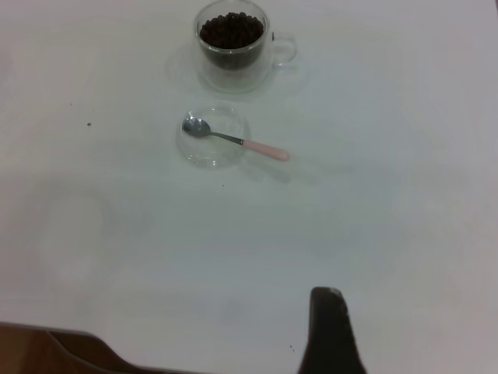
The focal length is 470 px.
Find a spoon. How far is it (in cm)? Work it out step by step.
Location: (194, 126)
Opposite edges: (183, 123), (289, 158)
Size in pixels = √((289 − 183)² + (158 − 123)²) = 112 px
True size ≈ 13.3 cm
Distance = focal length × true size ÷ size in pixels = 470 × 13.3 ÷ 112 = 55.8 cm
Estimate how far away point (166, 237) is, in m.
0.50
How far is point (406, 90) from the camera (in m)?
0.58
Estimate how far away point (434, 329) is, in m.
0.45
